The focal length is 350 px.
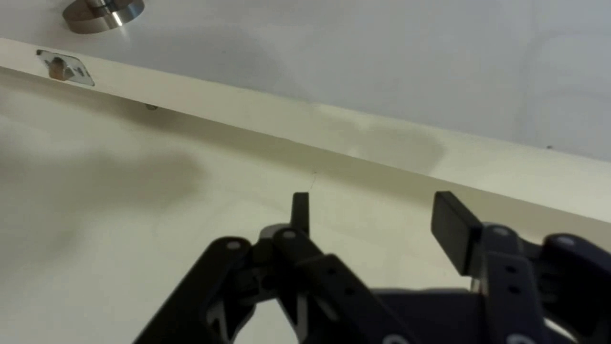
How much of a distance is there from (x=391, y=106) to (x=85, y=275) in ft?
1.025

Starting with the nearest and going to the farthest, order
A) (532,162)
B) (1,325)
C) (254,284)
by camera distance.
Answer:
(254,284) < (532,162) < (1,325)

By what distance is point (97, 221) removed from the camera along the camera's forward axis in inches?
14.06

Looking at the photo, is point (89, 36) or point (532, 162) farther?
point (89, 36)

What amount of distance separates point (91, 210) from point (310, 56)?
289 mm

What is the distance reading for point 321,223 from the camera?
1.049 feet

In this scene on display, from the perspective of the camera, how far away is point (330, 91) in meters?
0.204

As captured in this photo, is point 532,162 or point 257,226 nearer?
point 532,162

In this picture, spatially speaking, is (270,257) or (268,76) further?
(268,76)

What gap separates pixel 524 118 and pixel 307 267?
0.461 ft

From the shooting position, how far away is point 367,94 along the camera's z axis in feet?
0.648

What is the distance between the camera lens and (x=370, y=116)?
0.614 ft

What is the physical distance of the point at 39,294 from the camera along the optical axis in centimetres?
31.5

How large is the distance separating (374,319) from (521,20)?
23.1cm

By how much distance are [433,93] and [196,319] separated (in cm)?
16.3

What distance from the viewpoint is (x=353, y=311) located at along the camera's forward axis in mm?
79

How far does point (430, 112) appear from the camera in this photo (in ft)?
0.597

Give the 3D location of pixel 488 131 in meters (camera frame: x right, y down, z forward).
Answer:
(0.087, -0.020, 0.169)

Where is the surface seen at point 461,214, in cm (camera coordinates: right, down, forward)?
(6.1, 1.6, 13.9)

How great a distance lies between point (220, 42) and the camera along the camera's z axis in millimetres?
255

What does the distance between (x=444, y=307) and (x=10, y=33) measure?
1.311 ft

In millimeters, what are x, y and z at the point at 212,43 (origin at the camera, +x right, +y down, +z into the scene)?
(-70, -95, 256)

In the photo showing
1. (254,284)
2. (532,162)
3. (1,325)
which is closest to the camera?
(254,284)
